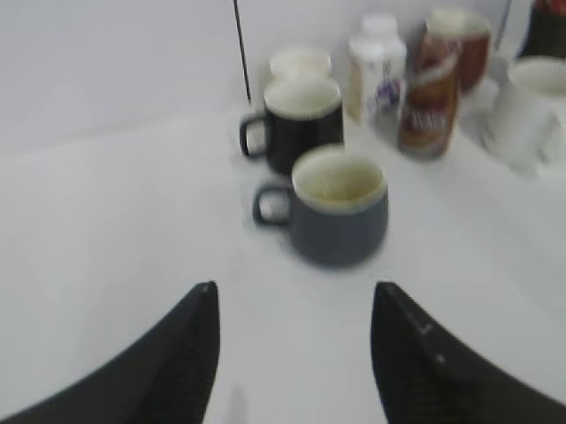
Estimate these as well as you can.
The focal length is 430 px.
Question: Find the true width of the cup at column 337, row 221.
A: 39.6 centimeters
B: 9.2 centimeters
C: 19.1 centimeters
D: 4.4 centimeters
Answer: B

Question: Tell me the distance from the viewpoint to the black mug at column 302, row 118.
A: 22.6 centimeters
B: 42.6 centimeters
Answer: B

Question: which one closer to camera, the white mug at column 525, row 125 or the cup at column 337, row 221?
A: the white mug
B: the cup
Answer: B

